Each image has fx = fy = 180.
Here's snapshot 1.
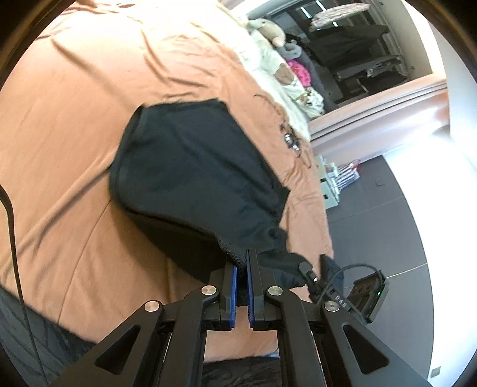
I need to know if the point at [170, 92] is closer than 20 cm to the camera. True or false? False.
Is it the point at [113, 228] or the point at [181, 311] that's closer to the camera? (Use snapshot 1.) The point at [181, 311].
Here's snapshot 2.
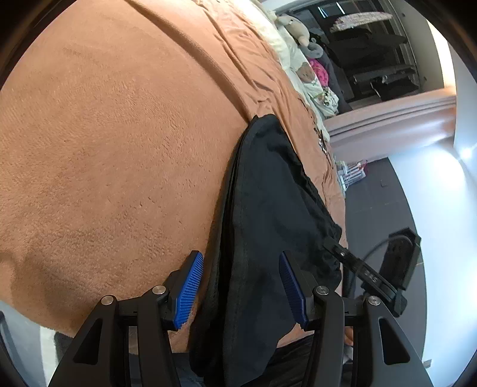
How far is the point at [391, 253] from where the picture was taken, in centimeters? ~21.0 cm.
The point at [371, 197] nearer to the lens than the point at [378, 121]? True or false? False.
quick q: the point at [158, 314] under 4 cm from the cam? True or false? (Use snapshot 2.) False.
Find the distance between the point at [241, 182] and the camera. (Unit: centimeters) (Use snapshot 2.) ~16.5 cm.
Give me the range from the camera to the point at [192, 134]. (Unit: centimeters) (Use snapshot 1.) ~29.0 cm.
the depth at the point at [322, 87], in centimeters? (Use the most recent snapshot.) ~137.4 cm.
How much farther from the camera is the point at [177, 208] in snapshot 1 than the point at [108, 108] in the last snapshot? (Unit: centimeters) 13.0 cm.
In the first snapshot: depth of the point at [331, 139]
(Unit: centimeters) ~154.7 cm.
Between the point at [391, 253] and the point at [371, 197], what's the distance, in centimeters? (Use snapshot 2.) ~179.4 cm.
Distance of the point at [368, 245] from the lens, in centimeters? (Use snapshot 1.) ~127.1 cm.
